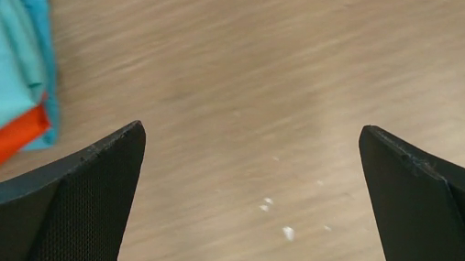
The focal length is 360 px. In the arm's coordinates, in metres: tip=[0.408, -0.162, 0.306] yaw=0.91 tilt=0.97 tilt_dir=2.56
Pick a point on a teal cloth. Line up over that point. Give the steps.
Teal cloth: at (8, 81)
Going straight down, the gripper lands at: (285, 122)
Offset right in the picture ≈ -0.309 m
Offset up in the picture ≈ 0.049 m
Picture right, in the arm's axes = (cos(yaw), sin(yaw)) = (cos(0.91), sin(0.91)) = (0.614, 0.790)
Picture up, in the arm's axes = (-sin(yaw), cos(yaw)) = (-0.790, 0.614)
Move = offset right × picture right + offset up × picture up = -0.309 × (0.614, 0.790) + 0.049 × (-0.790, 0.614) = (-0.228, -0.214) m
New position = tip + move = (0.408, -0.162) + (-0.228, -0.214) = (0.180, -0.376) m
Length of the move = √((-0.228)² + (-0.214)²) = 0.313 m
Lined up before moving (within 0.02 m)? 0.313 ≥ 0.02, so no
